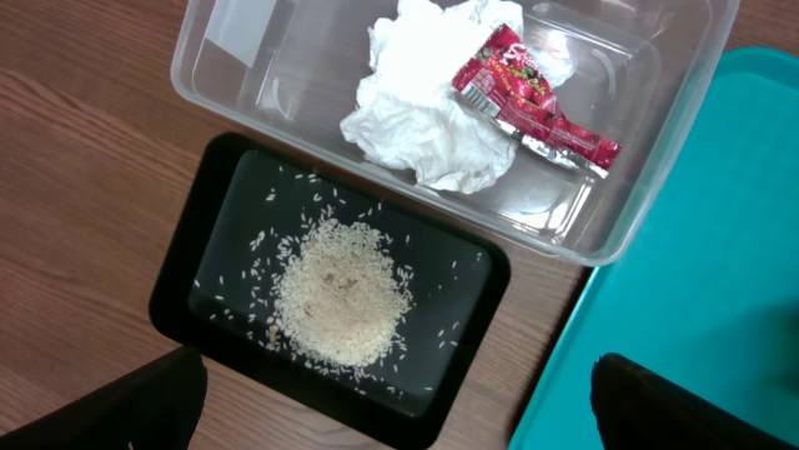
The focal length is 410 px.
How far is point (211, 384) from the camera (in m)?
0.393
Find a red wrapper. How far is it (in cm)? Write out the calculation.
Location: (501, 81)
Opposite edges: (478, 53), (600, 175)
Apparent size = sqrt((600 - 478)^2 + (175 - 53)^2) = 173 px
Physical size: about 13.1 cm
Depth = focal length * physical size / apparent size = 410 * 13.1 / 173 = 31.0 cm
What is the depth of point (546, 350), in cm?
35.2
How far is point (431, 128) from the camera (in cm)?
33.2
